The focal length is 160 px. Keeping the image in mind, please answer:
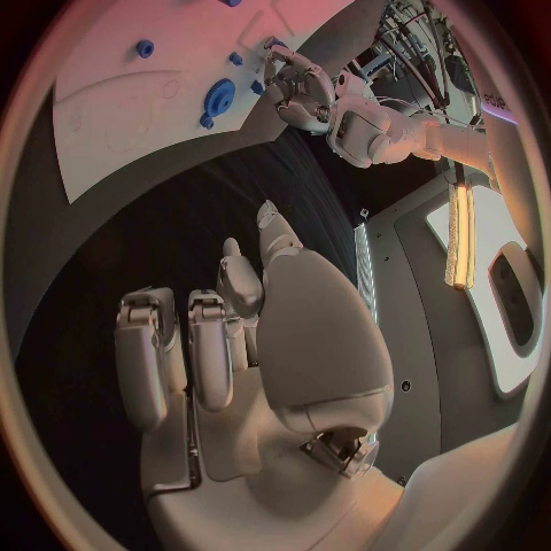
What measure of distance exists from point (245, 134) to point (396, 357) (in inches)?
64.55

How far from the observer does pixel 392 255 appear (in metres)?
1.66

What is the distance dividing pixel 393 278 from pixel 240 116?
1.94 m

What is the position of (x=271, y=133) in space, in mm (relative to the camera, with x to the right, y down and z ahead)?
(1, -490, 565)

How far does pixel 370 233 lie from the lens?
225.9cm

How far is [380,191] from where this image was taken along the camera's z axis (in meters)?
2.16

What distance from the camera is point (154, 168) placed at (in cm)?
20.4

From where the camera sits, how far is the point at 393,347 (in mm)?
1103

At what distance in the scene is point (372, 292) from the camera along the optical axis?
5.358 ft

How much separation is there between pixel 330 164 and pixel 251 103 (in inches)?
101.74

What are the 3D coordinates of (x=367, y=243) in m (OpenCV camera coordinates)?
(1.538, -0.397, 2.171)

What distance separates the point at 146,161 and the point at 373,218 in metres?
3.10

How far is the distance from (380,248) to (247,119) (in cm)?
225.4

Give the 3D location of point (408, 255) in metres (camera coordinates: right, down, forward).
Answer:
(1.667, -0.192, 1.448)

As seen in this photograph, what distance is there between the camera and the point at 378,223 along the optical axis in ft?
7.28

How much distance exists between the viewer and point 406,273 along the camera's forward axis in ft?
4.45

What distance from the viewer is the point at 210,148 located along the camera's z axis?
1.049 feet
